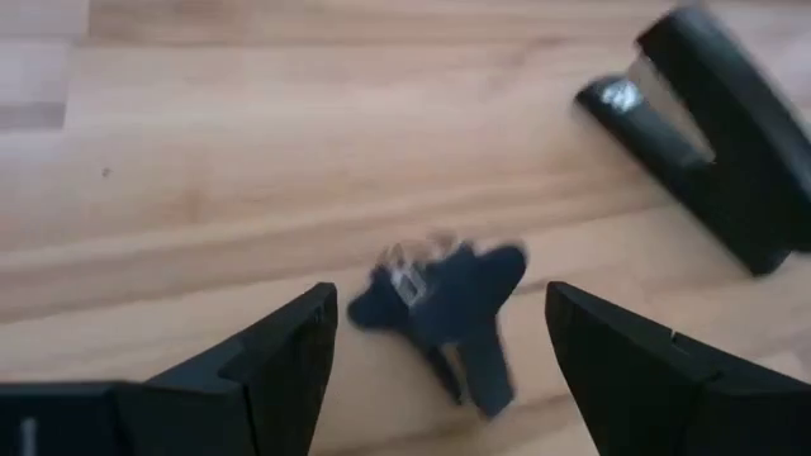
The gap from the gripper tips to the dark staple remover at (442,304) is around 0.8 centimetres.
